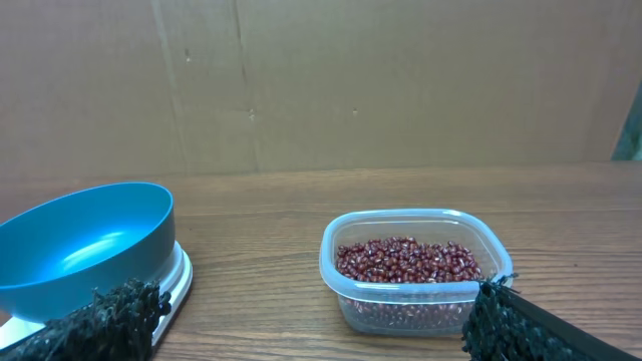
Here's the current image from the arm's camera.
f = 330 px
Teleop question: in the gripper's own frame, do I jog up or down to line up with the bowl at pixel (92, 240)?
Go down.
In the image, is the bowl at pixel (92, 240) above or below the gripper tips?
The bowl at pixel (92, 240) appears above the gripper tips in the image.
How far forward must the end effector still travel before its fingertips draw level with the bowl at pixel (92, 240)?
23 cm forward.
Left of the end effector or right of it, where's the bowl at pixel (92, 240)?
Should be left.
